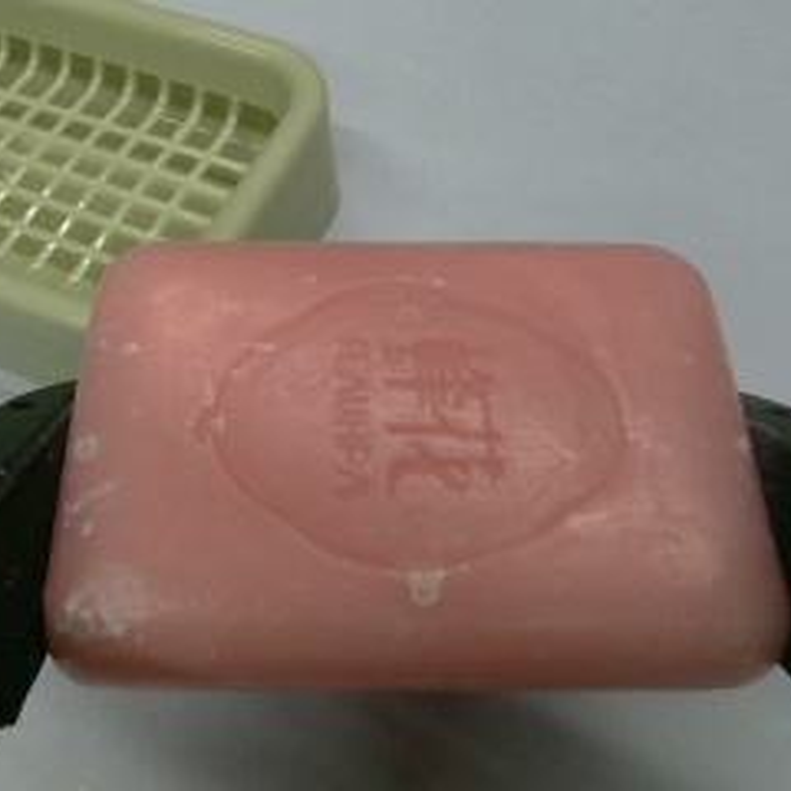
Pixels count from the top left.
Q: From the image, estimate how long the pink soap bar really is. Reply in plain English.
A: Roughly 0.072 m at its longest.
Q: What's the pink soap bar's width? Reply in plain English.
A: Just about 0.049 m.
